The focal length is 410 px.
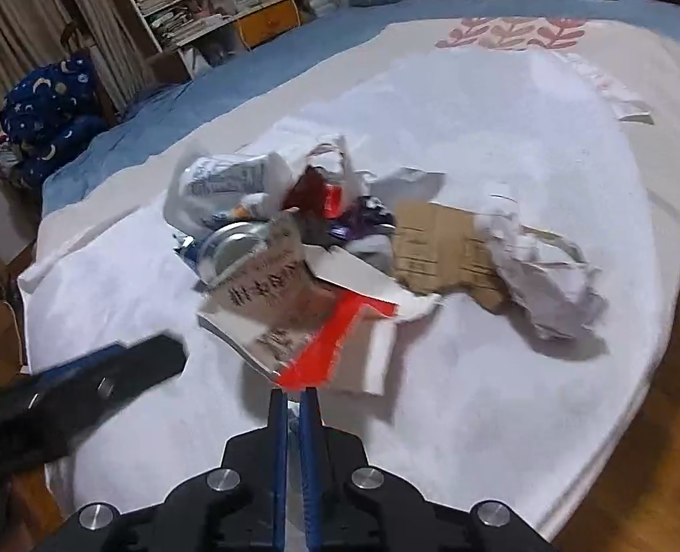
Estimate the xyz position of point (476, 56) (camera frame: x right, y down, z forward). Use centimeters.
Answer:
(26.5, -40.9, 65.6)

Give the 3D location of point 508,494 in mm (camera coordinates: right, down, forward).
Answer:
(83, 100, 161)

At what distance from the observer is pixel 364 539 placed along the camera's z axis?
0.06m

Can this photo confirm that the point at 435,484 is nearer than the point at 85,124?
Yes

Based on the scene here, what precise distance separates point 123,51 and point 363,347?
2659 millimetres

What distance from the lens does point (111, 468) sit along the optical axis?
19.0cm

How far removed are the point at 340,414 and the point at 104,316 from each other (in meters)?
0.24

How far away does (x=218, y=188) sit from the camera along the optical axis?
244 millimetres

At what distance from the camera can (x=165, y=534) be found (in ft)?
0.18

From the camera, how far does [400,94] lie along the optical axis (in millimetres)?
590

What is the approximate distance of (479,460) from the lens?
0.17 metres

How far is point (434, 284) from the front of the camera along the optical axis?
227 mm

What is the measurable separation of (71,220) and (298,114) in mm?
445

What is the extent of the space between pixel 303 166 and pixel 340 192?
30mm

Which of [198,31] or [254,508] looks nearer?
[254,508]

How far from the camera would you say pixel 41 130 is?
1.46 meters

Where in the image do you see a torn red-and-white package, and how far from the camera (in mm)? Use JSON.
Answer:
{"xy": [315, 324], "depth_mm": 203}

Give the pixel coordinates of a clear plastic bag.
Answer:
(222, 176)

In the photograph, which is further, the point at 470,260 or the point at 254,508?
the point at 470,260
